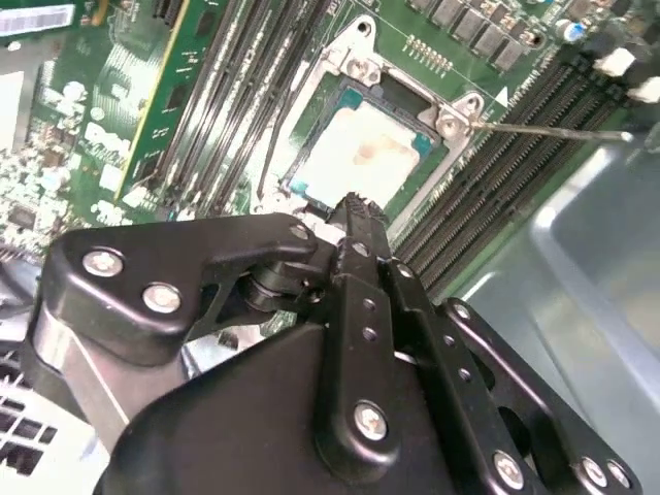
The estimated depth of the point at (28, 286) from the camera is 23.8 cm.
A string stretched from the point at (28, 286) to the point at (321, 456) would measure 25.0 cm.
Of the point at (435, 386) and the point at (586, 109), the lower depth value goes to the point at (435, 386).
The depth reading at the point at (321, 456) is 6.0 cm.
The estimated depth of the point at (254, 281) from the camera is 10.8 cm.
